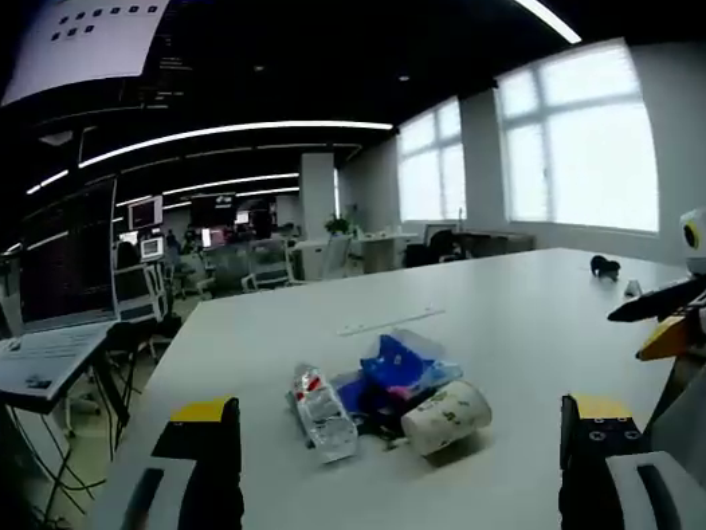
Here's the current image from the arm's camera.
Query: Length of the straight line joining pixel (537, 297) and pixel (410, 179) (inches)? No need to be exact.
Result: about 163 in
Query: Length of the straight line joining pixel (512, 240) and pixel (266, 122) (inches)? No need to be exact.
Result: about 143 in
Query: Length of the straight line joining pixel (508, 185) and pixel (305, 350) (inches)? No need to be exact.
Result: about 118 in
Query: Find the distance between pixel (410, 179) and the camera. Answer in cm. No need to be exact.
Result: about 455 cm
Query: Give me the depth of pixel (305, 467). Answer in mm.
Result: about 255 mm
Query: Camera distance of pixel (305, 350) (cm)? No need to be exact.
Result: about 57 cm
